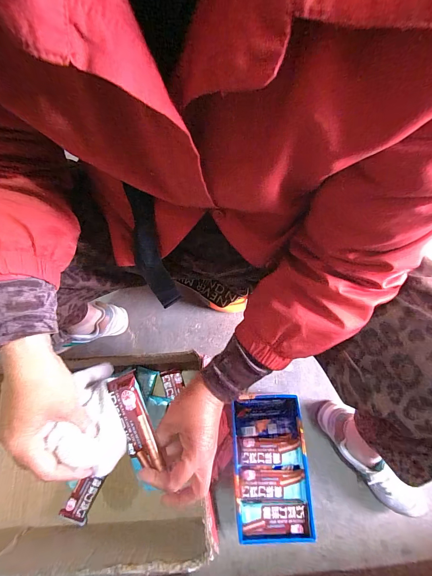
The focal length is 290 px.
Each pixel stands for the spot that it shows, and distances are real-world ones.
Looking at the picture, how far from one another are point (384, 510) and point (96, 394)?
61.7 cm

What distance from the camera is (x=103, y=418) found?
12.30 inches

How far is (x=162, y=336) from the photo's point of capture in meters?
0.698

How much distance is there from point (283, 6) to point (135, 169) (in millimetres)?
138

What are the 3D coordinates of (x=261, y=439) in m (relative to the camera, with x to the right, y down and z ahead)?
(0.087, 0.292, 0.550)

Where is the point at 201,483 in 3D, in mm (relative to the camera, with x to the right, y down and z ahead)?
(-15, 206, 302)

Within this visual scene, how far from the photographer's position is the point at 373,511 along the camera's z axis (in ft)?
1.872

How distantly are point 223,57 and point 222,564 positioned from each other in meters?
0.759

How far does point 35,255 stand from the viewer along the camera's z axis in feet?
0.885

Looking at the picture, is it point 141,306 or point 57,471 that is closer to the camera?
point 57,471

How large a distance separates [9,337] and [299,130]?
26.6 centimetres

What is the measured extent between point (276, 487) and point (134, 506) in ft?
0.986

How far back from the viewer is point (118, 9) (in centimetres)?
11.8

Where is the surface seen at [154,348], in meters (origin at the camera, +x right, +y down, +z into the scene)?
(-0.148, 0.146, 0.686)

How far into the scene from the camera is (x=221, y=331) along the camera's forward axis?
2.278ft

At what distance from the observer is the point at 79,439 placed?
280 mm

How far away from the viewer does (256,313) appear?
0.310m

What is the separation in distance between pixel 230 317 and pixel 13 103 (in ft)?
1.929

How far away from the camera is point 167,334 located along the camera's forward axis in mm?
699

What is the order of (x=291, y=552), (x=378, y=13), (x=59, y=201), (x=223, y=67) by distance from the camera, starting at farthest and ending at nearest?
(x=291, y=552) → (x=59, y=201) → (x=223, y=67) → (x=378, y=13)

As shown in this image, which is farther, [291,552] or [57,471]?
[291,552]

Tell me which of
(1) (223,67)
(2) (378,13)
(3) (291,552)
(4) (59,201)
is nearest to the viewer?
(2) (378,13)

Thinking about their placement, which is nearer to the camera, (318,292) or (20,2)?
(20,2)
